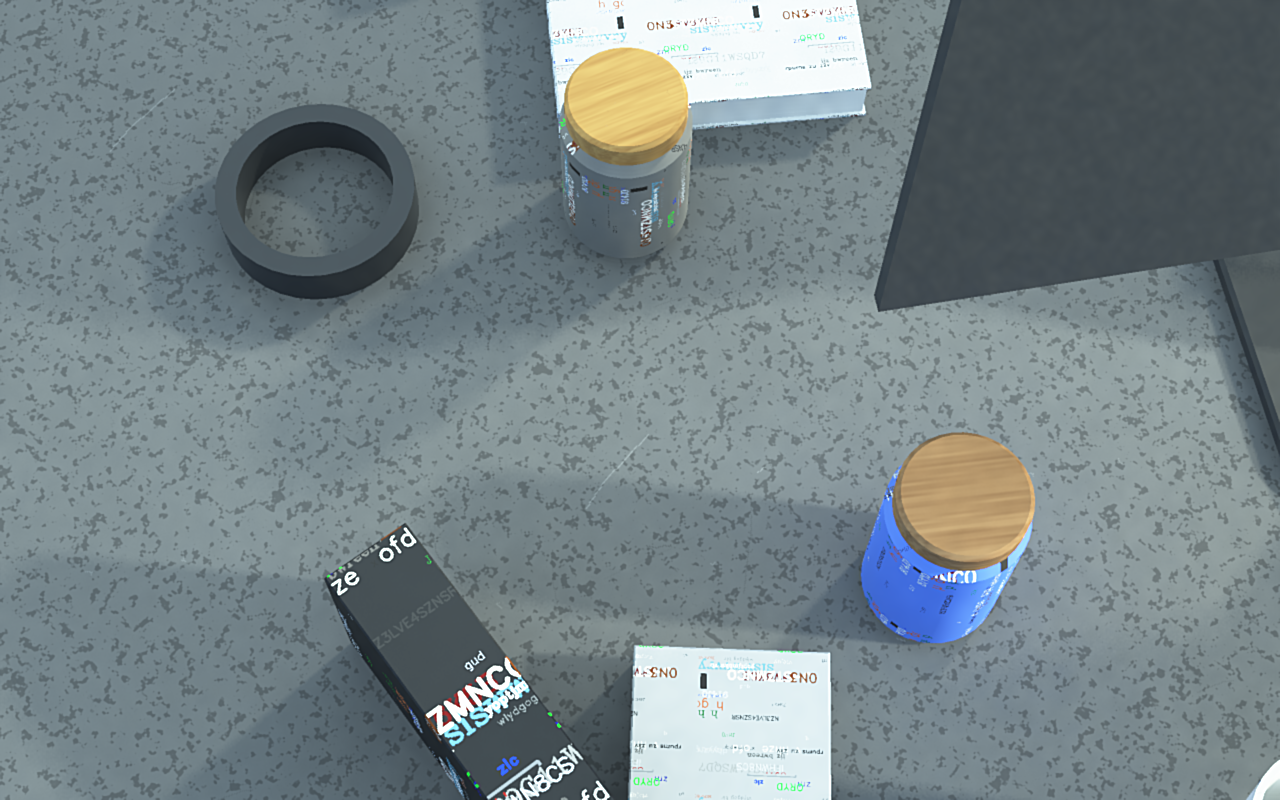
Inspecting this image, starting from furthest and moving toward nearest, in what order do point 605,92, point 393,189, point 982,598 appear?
point 393,189 → point 605,92 → point 982,598

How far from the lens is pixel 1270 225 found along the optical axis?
791mm

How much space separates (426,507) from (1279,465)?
399mm

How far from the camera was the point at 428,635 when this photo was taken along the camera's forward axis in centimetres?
77.3

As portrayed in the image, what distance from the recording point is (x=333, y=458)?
90.0 centimetres

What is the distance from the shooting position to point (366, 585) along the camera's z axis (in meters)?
0.781

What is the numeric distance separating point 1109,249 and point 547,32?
13.66 inches

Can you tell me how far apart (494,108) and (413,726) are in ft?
1.063

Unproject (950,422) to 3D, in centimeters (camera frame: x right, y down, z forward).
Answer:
(14.7, 1.1, 91.0)

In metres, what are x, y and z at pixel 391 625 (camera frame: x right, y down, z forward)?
(-0.100, 0.091, 0.774)

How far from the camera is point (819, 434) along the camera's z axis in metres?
0.907

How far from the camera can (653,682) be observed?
32.62 inches

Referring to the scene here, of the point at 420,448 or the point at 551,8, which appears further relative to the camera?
the point at 551,8

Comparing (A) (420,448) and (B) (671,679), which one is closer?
(B) (671,679)

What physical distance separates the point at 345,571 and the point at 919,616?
0.807 ft

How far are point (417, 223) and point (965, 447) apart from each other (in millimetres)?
312

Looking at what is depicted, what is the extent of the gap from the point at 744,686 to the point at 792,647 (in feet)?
0.145

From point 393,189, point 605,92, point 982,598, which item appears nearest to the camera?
point 982,598

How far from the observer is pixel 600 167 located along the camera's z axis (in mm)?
870

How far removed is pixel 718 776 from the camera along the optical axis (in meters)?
0.812

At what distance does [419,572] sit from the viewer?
2.571ft

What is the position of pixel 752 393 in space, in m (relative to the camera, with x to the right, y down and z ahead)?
(0.053, -0.003, 0.915)

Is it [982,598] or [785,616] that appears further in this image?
[785,616]
